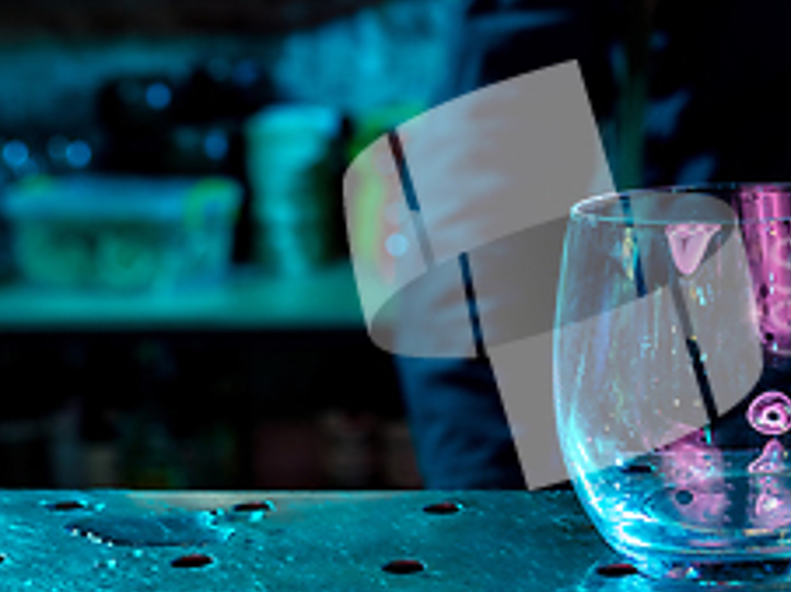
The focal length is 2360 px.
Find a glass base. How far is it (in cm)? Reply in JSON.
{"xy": [743, 569], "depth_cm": 57.5}
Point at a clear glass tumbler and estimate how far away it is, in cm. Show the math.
Position in the image: (736, 376)
Edge pixels: (726, 187), (747, 579)
Apparent size = sqrt((747 - 726)^2 + (579 - 187)^2) = 393 px
Actual size ≈ 9.1 cm
Depth = focal length * actual size / apparent size = 2360 * 9.1 / 393 = 54.6 cm
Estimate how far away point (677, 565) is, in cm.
57.5
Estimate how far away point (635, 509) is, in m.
0.57
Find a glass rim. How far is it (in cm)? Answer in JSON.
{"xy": [733, 190], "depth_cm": 57.7}
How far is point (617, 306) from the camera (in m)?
0.54
